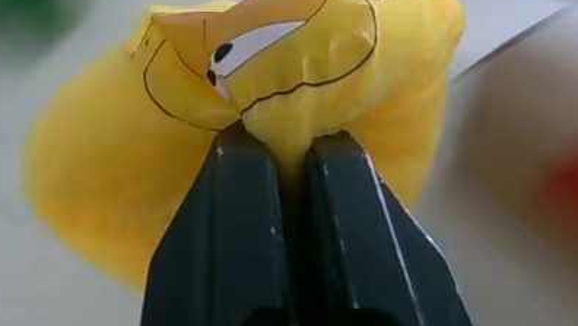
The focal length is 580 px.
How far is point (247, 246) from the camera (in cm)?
6.3
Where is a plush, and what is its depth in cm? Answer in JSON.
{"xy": [343, 46], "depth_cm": 8.3}
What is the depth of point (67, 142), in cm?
11.7
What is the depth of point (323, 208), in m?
0.068
